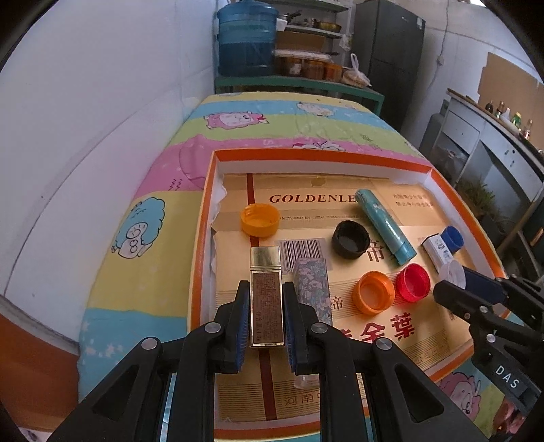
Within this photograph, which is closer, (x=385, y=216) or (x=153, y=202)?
(x=385, y=216)

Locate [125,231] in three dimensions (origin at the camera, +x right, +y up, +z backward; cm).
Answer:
(-13.4, 0.1, -16.5)

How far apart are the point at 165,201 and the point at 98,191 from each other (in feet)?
0.24

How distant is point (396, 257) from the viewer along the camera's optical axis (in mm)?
153

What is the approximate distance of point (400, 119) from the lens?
1.67m

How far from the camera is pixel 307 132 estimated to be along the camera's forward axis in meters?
0.32

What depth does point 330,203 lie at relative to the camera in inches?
7.91

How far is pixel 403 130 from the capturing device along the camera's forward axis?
5.846ft

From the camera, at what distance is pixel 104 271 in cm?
13.7

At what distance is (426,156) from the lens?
121.2 centimetres

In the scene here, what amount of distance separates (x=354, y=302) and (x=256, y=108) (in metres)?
0.43

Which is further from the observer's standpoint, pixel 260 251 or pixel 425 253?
pixel 425 253

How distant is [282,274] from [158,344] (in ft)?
0.32

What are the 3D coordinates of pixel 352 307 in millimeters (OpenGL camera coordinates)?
(59, -53, -133)

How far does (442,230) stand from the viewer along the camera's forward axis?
185 millimetres

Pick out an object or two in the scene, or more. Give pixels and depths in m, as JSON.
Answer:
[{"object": "orange tray", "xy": [201, 238], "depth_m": 0.135}, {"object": "floral lighter", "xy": [313, 289], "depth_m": 0.119}]

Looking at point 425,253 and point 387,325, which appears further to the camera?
point 425,253

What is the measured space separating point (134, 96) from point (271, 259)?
0.26m
